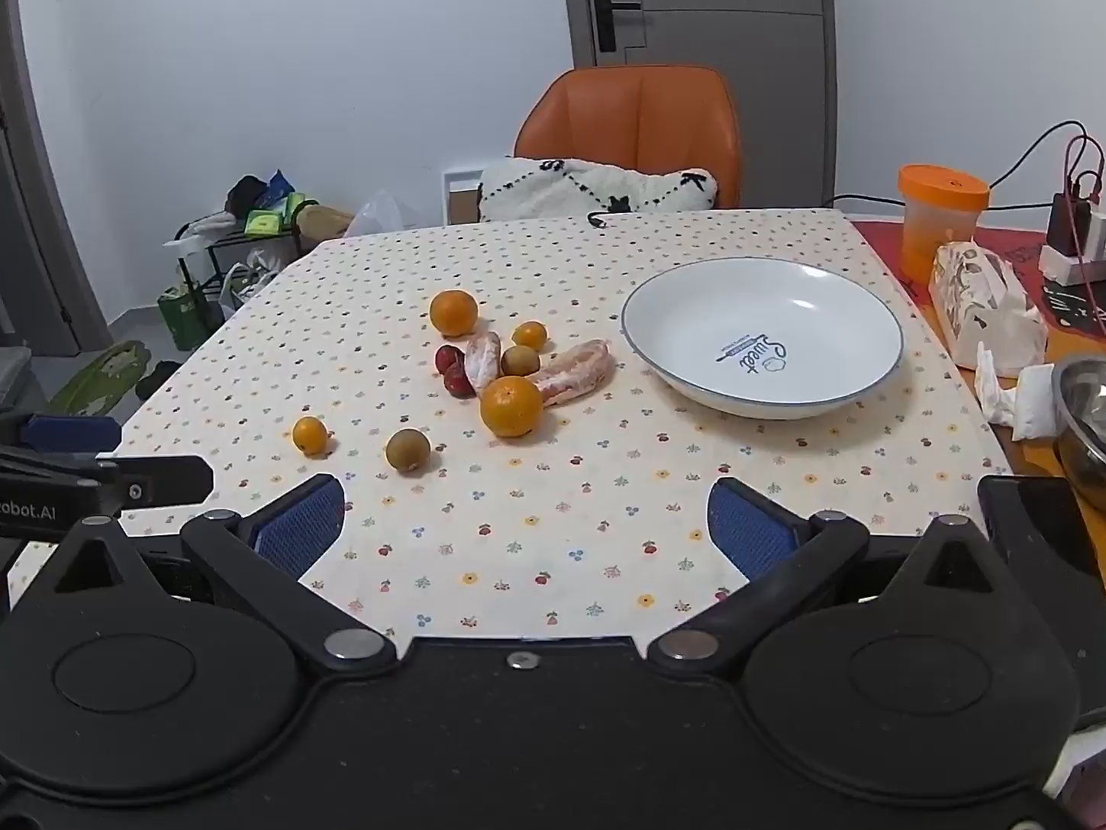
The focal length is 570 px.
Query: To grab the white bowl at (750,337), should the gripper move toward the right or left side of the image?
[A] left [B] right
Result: B
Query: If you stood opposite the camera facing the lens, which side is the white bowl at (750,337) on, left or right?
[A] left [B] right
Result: A
